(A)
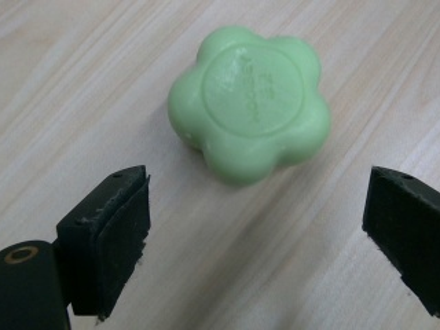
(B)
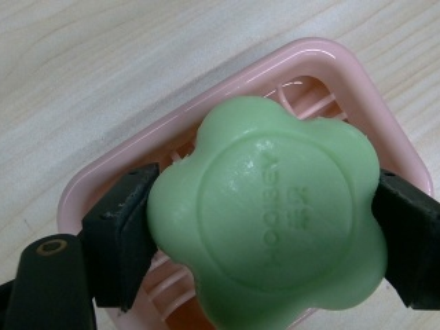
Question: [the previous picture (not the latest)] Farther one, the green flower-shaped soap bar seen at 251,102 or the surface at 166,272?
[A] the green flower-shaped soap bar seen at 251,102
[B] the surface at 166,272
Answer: B

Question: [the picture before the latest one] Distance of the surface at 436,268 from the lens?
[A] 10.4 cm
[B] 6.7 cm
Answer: B

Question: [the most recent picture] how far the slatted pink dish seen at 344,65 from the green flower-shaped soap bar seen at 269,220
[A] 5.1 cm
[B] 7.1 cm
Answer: B

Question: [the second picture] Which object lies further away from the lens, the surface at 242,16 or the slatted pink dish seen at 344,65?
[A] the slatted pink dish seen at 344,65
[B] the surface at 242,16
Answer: B

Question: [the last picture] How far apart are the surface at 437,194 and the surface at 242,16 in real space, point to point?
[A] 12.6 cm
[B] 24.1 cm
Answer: A

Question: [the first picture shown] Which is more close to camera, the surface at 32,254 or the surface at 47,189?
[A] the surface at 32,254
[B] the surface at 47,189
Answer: A

